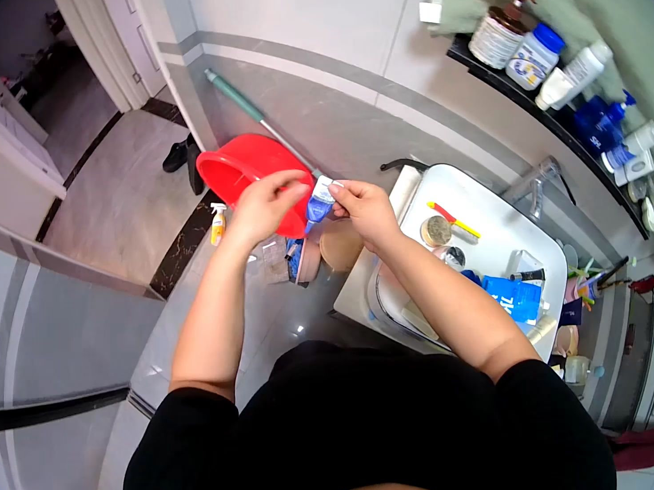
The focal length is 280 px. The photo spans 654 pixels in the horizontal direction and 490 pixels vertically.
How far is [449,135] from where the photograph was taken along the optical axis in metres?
0.589

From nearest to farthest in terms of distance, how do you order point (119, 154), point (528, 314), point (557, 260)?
1. point (528, 314)
2. point (557, 260)
3. point (119, 154)

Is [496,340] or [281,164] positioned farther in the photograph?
[281,164]

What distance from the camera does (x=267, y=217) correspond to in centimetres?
32.9

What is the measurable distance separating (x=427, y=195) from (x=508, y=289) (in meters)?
0.307

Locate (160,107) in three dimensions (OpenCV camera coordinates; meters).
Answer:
(-1.335, -1.109, 1.708)

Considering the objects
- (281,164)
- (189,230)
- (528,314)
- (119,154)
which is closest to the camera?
(528,314)

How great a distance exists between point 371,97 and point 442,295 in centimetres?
52.6

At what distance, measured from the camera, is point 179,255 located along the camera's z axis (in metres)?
1.362

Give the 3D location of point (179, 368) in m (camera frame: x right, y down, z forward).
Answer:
(-0.189, 0.157, 0.289)

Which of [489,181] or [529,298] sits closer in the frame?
[529,298]

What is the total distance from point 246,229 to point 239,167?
0.696 meters

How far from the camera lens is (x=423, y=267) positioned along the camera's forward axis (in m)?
0.327

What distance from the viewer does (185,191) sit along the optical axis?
4.728 ft

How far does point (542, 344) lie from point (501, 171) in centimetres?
44.9

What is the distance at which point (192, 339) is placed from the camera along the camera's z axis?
0.293 m

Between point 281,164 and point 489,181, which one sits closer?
point 489,181

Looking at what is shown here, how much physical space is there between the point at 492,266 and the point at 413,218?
25.3 centimetres

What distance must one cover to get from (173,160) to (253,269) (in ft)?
2.796

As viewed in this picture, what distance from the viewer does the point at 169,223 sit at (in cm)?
143.6

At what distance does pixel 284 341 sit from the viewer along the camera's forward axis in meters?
1.328

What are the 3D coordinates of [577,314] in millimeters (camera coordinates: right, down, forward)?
(636, 174, 460)

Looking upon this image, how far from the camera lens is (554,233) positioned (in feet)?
1.948
